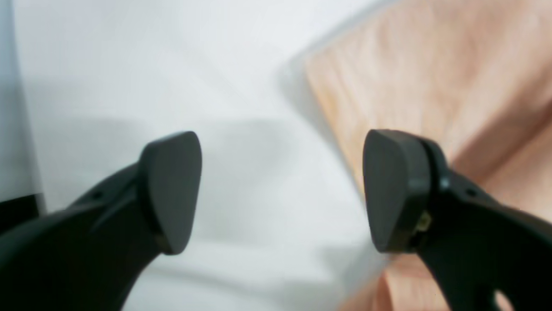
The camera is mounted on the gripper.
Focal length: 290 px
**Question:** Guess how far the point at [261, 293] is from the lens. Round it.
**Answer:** roughly 22 cm

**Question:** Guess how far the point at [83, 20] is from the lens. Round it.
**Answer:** roughly 22 cm

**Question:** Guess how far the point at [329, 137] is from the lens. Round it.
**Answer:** roughly 19 cm

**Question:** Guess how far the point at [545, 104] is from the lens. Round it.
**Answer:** roughly 14 cm

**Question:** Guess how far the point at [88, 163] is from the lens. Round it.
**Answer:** roughly 24 cm

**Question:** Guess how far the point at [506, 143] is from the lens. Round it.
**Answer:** roughly 15 cm

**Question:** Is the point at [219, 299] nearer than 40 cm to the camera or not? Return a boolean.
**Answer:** true

